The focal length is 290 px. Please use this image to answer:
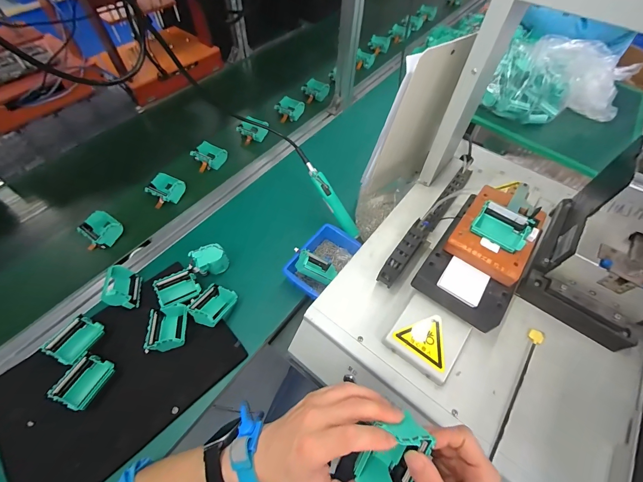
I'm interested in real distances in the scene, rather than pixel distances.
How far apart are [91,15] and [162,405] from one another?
89.6 centimetres

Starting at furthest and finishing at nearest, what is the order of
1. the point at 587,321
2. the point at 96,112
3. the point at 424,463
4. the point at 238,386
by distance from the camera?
the point at 96,112 → the point at 238,386 → the point at 587,321 → the point at 424,463

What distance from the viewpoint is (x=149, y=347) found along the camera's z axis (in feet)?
1.60

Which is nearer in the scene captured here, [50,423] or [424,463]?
[424,463]

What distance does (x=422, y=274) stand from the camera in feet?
1.39

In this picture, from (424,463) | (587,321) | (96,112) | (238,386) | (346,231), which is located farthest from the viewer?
(96,112)

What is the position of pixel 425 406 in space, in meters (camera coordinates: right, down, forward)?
(0.134, 0.214, 0.380)

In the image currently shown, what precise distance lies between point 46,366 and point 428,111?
75.9cm

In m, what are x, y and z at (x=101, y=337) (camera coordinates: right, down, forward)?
(-0.375, 0.164, 0.502)

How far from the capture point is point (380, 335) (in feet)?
1.43

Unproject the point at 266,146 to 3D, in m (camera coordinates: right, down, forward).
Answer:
(-0.159, -0.273, 0.848)

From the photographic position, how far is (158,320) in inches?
20.38

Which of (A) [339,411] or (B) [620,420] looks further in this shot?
(B) [620,420]

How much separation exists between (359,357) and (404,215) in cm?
27.1

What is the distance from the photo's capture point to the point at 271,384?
2.008 feet

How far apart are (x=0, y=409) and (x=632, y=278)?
91.8 cm

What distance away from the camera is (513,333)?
444 millimetres

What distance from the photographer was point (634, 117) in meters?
0.99

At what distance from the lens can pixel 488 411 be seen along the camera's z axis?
384mm

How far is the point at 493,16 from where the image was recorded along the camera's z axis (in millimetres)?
364

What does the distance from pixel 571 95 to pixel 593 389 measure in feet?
3.00

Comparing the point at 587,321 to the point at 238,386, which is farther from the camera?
the point at 238,386

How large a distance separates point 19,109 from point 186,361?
0.75 meters
